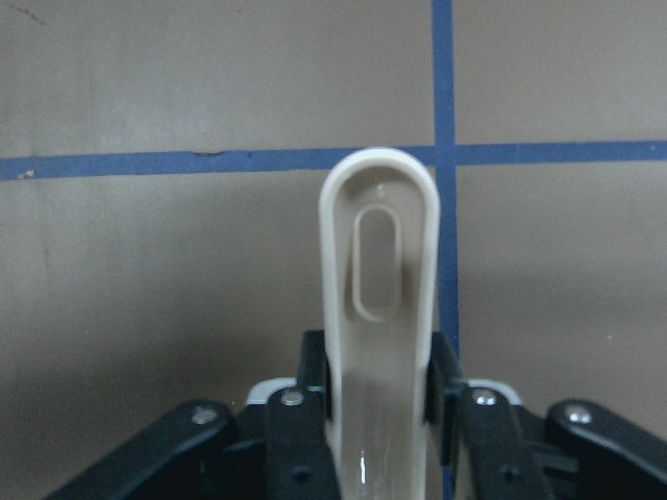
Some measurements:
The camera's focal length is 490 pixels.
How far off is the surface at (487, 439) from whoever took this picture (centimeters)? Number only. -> 9.2
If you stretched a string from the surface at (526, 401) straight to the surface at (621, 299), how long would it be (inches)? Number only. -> 2.7
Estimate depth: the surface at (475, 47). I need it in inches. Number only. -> 9.1
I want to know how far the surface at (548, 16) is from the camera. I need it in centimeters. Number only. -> 23.1
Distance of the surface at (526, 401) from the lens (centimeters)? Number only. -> 24.5
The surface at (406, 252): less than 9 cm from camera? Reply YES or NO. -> NO
